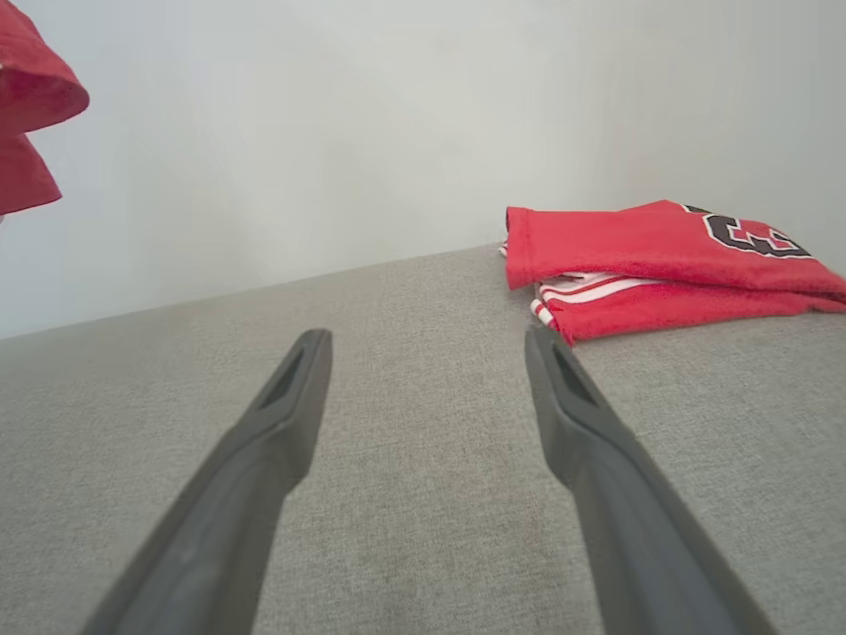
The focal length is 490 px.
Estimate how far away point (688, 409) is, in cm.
23.8
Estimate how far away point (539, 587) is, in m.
0.175
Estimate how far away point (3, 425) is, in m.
0.277
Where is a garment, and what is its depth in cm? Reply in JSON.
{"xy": [663, 264], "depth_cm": 31.1}
